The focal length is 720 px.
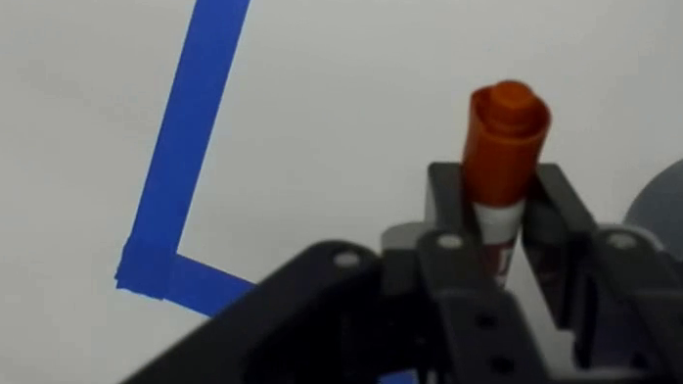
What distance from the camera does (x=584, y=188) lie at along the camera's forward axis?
0.967 ft

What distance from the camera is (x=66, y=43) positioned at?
1.086 ft

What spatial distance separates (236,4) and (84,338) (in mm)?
184

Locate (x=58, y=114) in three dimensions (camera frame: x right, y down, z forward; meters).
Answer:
(-0.133, -0.037, 0.341)

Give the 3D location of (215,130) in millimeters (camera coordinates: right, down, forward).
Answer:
(-57, -28, 325)

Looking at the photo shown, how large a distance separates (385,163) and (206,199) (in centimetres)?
8.6

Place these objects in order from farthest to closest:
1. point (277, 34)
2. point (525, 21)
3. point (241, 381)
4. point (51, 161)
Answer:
1. point (51, 161)
2. point (277, 34)
3. point (525, 21)
4. point (241, 381)

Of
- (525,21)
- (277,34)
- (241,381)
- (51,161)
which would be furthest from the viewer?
(51,161)

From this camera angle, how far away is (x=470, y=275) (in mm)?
117

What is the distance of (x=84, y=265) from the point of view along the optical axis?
358 millimetres

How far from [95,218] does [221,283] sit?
69 mm

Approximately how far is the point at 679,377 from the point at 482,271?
0.04 metres

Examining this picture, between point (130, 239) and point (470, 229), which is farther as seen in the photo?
point (130, 239)

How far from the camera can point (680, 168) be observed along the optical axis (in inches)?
10.70

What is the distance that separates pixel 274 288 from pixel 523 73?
205 mm

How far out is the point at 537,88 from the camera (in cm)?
28.9

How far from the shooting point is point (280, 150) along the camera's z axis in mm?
320

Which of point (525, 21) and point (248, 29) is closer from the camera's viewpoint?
point (525, 21)

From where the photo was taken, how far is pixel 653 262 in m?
0.12

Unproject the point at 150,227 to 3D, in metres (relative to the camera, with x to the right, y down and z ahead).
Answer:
(-0.090, 0.016, 0.345)

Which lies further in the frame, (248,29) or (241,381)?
(248,29)

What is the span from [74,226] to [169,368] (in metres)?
0.28

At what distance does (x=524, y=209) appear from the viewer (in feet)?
0.55
